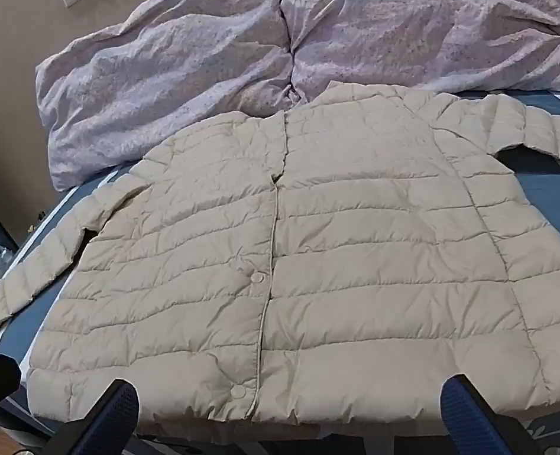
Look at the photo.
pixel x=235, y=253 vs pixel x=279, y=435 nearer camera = pixel x=279, y=435
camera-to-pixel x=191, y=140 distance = 62 centimeters
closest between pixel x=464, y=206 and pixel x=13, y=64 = pixel x=464, y=206
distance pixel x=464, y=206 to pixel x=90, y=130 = 77 centimeters
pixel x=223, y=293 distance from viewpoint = 29 centimeters
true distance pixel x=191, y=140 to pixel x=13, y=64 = 72 centimeters
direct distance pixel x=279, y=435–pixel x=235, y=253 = 17 centimeters
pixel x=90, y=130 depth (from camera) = 74 centimeters
